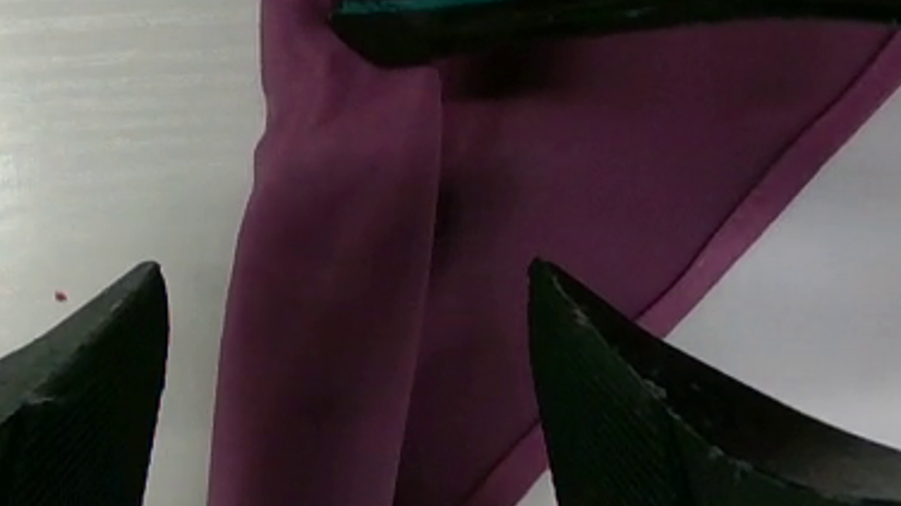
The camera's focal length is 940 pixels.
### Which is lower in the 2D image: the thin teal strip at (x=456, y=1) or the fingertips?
the fingertips

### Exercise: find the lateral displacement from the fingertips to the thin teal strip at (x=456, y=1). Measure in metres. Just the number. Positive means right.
0.017

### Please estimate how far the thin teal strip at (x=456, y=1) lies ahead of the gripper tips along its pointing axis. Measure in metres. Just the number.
0.027

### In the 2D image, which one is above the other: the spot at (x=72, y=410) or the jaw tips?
the jaw tips

